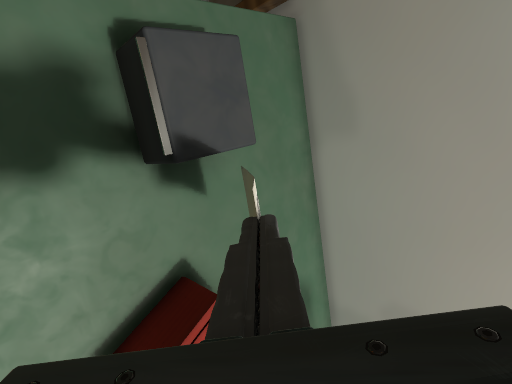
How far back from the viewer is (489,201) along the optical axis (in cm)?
36.4

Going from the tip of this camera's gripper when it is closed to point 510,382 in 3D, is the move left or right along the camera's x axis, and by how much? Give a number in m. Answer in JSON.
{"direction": "right", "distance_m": 0.043}

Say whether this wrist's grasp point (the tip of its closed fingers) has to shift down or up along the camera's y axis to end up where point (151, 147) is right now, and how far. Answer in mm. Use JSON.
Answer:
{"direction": "up", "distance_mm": 74}

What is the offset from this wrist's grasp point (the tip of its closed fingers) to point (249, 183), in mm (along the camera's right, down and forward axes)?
(-10, -36, 53)

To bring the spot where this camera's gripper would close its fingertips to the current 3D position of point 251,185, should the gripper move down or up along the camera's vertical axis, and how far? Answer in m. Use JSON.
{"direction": "up", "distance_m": 0.034}

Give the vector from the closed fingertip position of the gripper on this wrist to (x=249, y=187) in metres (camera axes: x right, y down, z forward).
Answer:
(-0.010, -0.033, 0.059)

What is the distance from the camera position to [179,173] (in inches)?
13.90

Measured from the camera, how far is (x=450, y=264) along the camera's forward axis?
0.418 meters

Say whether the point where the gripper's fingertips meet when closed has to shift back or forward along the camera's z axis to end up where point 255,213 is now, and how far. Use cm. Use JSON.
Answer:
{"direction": "forward", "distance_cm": 5.4}

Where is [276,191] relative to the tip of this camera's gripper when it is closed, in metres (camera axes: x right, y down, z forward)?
(0.030, -0.029, 0.270)

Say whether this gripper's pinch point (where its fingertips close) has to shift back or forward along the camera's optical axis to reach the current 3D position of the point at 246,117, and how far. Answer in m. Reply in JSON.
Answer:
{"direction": "forward", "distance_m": 0.118}

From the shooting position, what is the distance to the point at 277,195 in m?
0.479

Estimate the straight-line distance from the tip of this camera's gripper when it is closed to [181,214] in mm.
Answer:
181

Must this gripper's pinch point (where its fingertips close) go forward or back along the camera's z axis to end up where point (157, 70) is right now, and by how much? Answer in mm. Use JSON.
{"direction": "forward", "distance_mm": 44}

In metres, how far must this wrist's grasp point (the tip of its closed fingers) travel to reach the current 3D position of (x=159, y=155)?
0.144

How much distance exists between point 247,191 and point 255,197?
9.3cm

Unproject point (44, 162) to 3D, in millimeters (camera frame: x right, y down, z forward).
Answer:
(-193, -27, 260)

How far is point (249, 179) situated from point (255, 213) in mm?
32

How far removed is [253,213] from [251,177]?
0.171ft

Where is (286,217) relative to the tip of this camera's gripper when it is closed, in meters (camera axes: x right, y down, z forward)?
(0.049, 0.016, 0.292)
